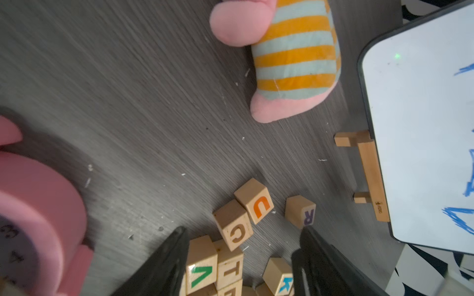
[INFO] horizontal and vertical end effector correction for the pink alarm clock: 4.2 in left, 0.2 in down
[INFO] gripper advance to level with the wooden easel: 6.1 in
[INFO] fingers to the pink plush toy forward along the gripper's axis: 3.0 in
[INFO] side offset from the gripper to the pink plush toy: 1.3 in right
[INFO] the block at <252, 194> approach depth from the jaw tips: 2.8 in
[INFO] the pink plush toy up/down offset (gripper frame): 4.0 in up
